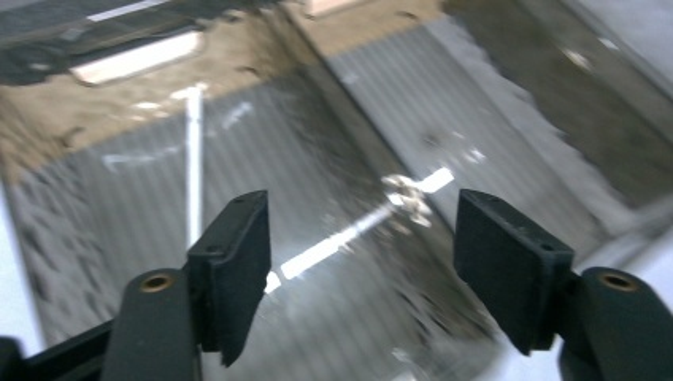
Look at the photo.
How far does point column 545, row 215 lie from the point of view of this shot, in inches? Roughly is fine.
10 inches.
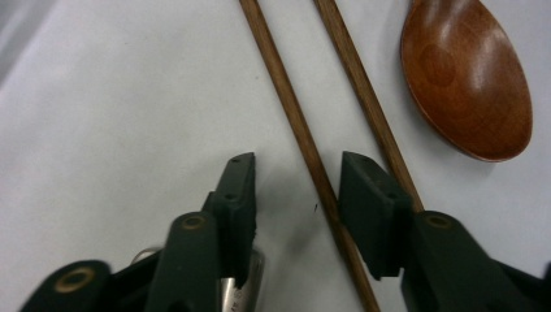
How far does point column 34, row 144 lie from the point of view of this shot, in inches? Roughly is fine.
4 inches.
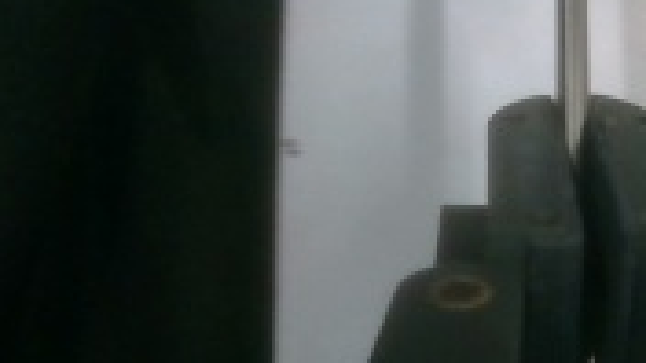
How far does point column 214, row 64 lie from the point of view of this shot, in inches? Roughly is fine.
6 inches.
